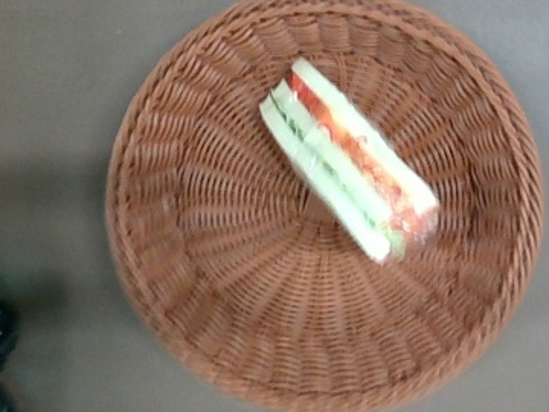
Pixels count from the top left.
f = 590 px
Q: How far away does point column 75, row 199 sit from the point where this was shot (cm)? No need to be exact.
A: Approx. 47 centimetres
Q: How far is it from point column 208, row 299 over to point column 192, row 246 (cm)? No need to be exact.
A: Approx. 4 centimetres
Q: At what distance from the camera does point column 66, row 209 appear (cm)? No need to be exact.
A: Approx. 47 centimetres
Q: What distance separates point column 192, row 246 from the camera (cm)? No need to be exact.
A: Approx. 45 centimetres
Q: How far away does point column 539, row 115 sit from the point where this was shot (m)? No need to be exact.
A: Approx. 0.42 metres
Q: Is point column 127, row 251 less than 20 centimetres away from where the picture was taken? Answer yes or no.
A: No
